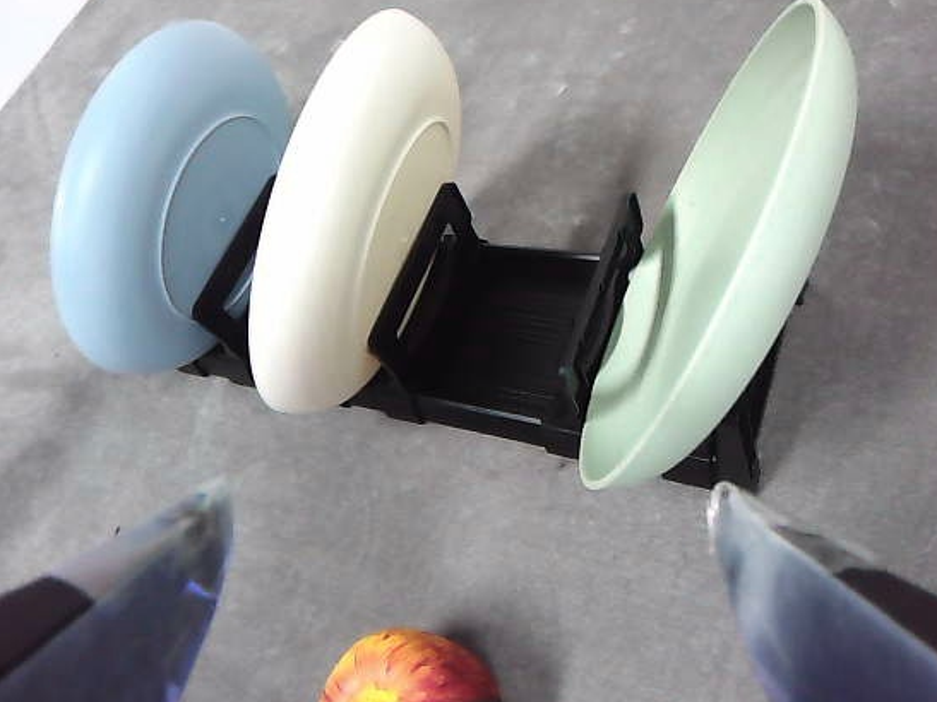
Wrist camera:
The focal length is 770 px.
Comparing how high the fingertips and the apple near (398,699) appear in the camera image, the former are higher.
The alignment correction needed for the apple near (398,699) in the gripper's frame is 29 mm to the left and 155 mm down.
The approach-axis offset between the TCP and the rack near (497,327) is 305 mm.
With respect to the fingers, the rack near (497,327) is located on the right.
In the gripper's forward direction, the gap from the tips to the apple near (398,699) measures 112 mm.
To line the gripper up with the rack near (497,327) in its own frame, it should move 13 mm to the right and 72 mm down.
